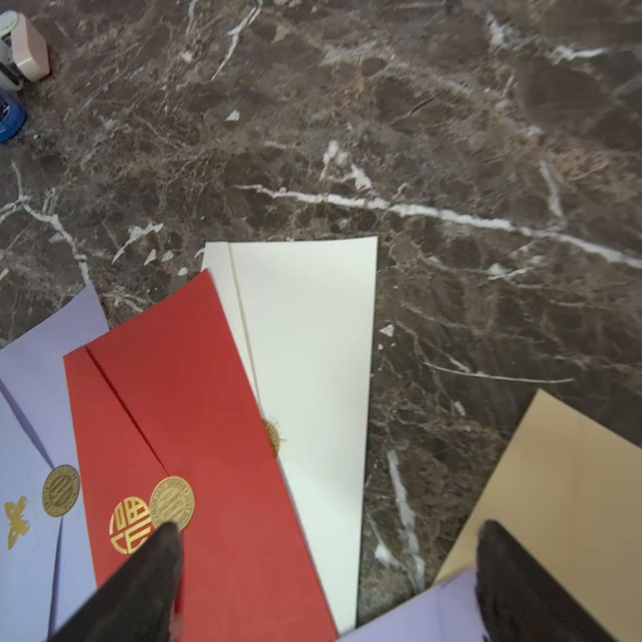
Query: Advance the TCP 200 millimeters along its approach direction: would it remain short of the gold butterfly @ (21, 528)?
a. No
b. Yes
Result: a. No
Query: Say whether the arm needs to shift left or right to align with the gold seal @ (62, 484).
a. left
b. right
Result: a. left
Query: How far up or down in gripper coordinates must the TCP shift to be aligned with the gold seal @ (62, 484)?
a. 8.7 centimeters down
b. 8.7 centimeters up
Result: a. 8.7 centimeters down
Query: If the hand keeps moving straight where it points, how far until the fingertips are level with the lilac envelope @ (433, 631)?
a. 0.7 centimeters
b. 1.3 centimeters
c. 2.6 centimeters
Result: c. 2.6 centimeters
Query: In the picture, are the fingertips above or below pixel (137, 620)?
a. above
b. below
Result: a. above
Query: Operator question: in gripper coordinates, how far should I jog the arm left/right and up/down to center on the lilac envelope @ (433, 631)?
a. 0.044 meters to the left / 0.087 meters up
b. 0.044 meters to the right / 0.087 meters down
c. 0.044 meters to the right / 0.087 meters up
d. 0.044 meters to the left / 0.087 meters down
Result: b. 0.044 meters to the right / 0.087 meters down
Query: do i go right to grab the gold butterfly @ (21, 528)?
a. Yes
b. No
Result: b. No
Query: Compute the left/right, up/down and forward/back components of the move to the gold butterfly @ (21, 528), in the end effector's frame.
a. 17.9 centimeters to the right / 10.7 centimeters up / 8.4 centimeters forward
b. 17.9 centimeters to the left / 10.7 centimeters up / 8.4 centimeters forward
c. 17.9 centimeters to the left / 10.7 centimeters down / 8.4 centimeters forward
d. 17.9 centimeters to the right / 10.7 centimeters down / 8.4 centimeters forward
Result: c. 17.9 centimeters to the left / 10.7 centimeters down / 8.4 centimeters forward
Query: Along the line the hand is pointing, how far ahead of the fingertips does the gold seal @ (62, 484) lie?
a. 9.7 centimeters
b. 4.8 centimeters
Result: a. 9.7 centimeters
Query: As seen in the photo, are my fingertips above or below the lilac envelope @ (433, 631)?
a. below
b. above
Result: b. above
